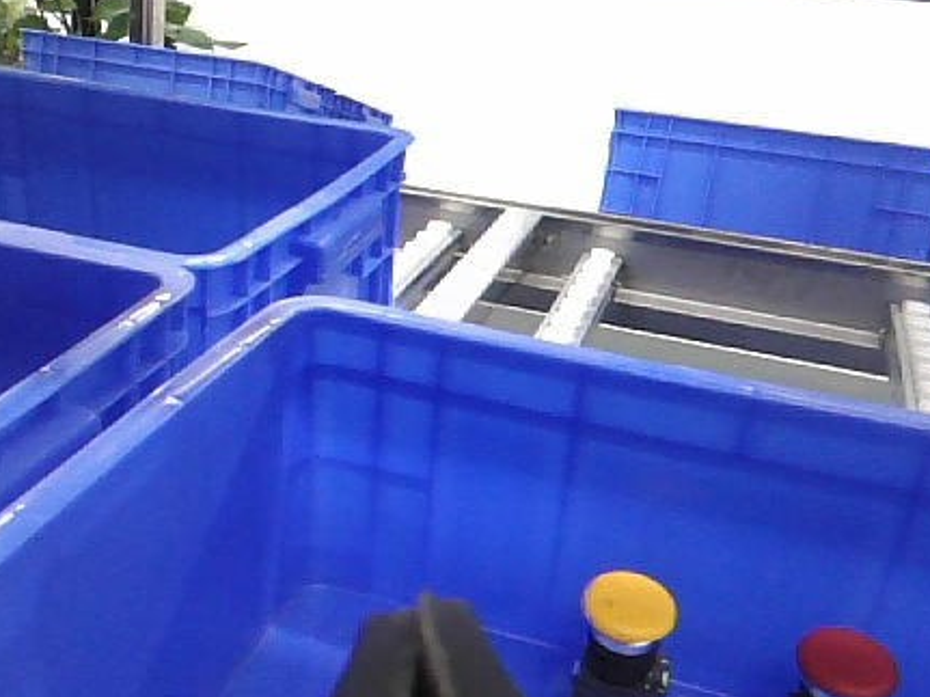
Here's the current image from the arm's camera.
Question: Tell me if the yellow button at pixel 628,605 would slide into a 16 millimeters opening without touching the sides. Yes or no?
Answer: no

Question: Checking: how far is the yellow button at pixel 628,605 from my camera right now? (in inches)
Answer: ~16.7 inches

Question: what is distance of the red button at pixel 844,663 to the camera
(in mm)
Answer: ~406 millimeters

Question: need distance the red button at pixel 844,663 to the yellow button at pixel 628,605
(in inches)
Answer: ~3.2 inches

